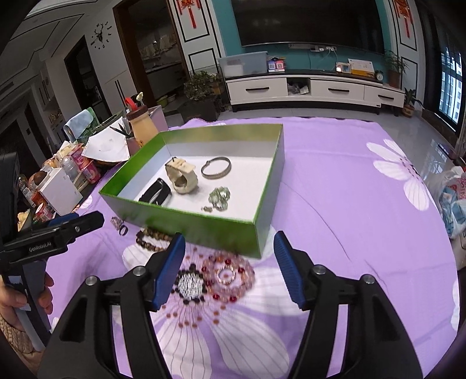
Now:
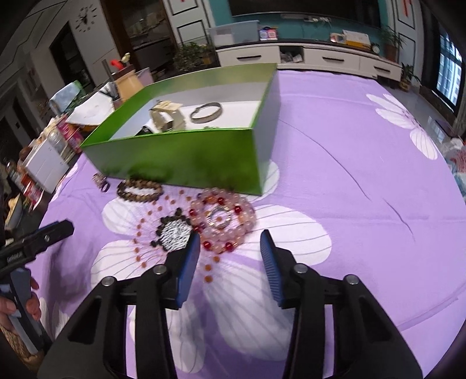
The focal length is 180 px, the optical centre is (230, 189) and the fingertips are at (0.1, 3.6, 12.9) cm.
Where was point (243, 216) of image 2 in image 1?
[245, 276]
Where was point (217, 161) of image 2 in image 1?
[225, 228]
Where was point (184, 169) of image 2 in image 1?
[197, 229]
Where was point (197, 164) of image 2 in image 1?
[208, 227]
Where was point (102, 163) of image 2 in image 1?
[119, 207]
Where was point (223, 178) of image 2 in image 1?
[229, 242]
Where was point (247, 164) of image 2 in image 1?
[249, 233]
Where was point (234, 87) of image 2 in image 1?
[243, 144]
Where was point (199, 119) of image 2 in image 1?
[210, 175]
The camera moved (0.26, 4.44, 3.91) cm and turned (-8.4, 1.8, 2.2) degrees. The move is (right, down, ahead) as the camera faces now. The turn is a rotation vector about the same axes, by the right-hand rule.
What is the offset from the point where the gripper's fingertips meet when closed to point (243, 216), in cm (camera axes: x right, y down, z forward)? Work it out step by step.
In image 1: (245, 276)
Lens distortion: too large to triangulate
Estimated depth ≈ 15.5 cm
Right of the camera = (x - centre x) * depth / focal length = (243 - 230) * 15.5 / 180 = 1.1 cm
Down from the camera = (y - centre y) * depth / focal length = (216 - 189) * 15.5 / 180 = 2.3 cm
Offset = (right, down, depth) - fingertips = (1.1, 2.3, 15.5) - (0.1, 3.6, 12.9) = (1.0, -1.3, 2.6) cm
Is that point where the fingertips would close? no
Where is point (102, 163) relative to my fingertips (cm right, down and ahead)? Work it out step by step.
In image 1: (119, 207)
Lens distortion: too large to triangulate
Estimated depth ≈ 21.7 cm
Right of the camera ≈ -19.1 cm
Down from the camera ≈ -4.0 cm
Offset = (right, down, depth) - fingertips = (-19.1, -4.0, 21.7) - (0.1, 3.6, 12.9) = (-19.2, -7.6, 8.8) cm
Is that point where the fingertips would close? no
